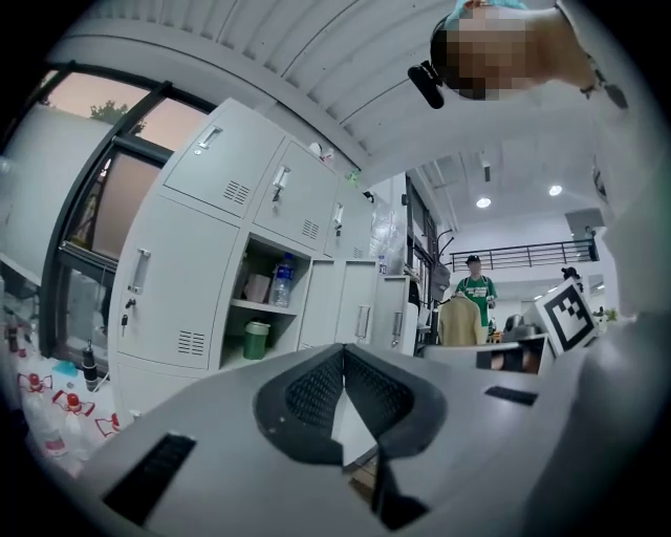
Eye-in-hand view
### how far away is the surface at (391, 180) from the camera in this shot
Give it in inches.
87.2 inches.

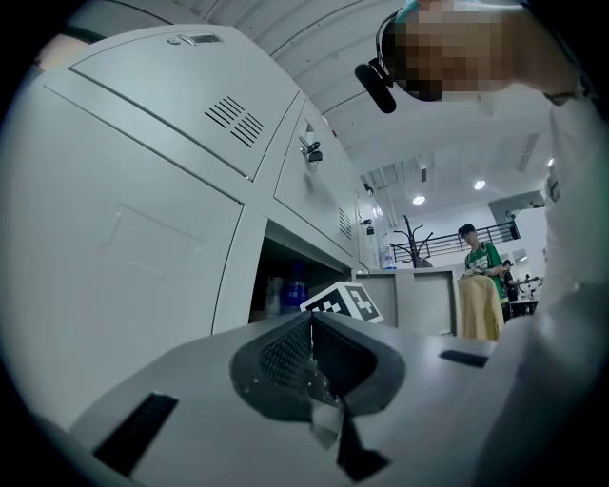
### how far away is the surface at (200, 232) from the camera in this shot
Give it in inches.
3.7 inches.

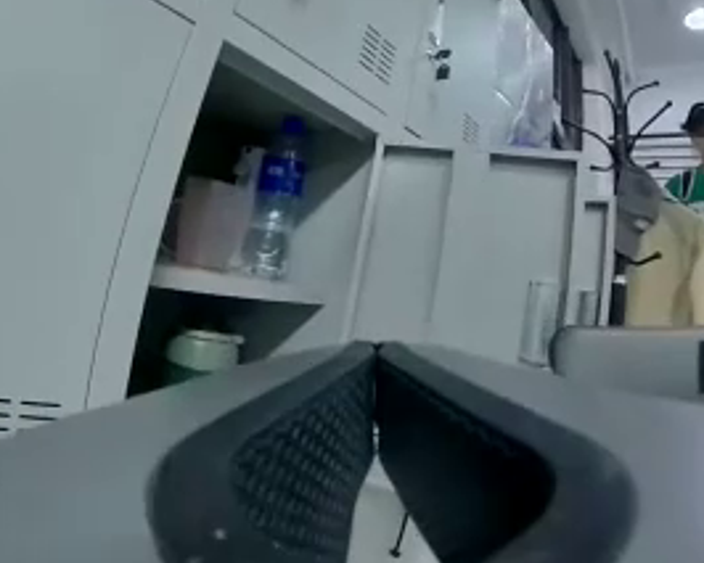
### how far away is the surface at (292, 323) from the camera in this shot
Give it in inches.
22.7 inches.

